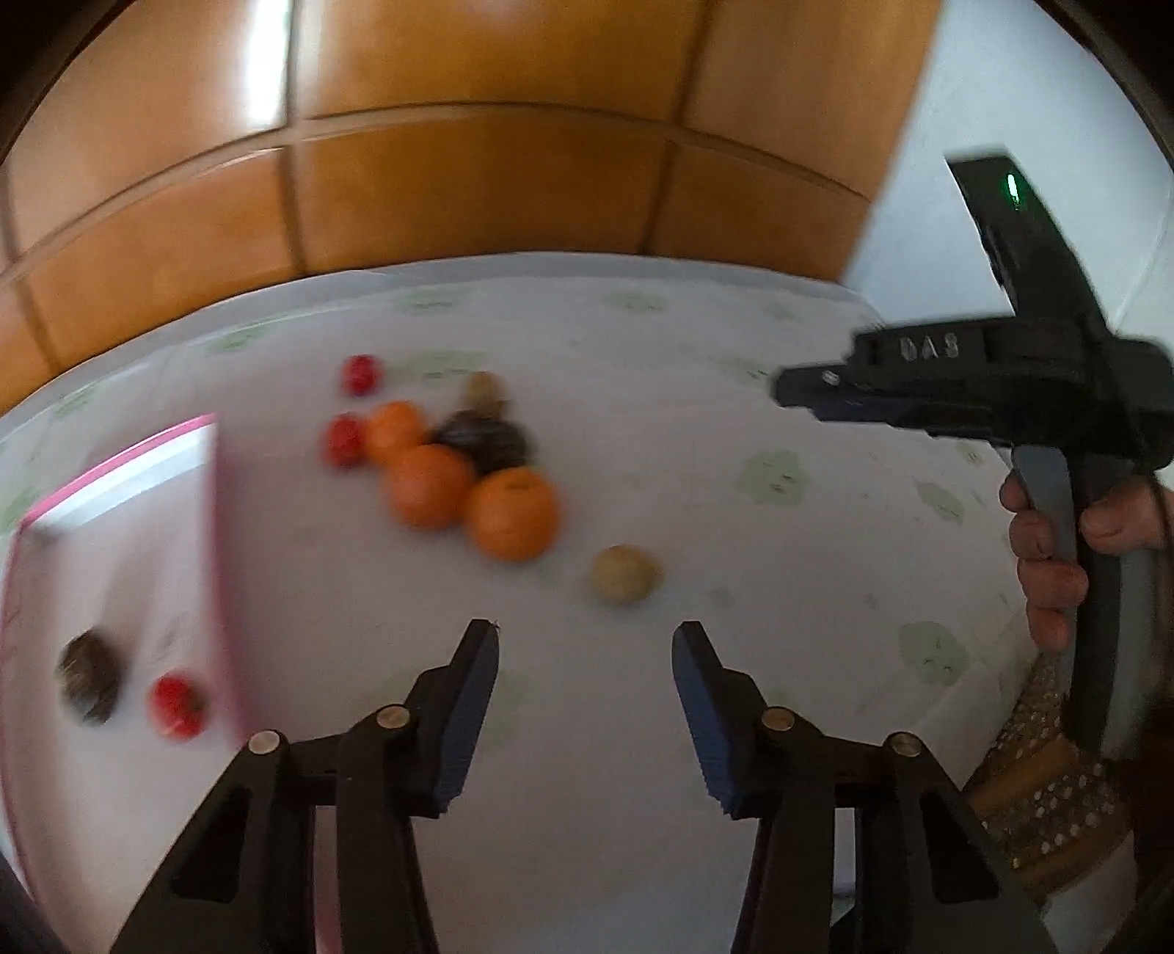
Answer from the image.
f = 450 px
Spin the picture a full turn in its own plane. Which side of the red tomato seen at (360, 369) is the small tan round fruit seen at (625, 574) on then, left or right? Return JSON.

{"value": "right"}

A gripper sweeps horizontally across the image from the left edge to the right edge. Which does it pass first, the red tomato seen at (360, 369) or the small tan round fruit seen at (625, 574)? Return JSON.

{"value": "the red tomato"}

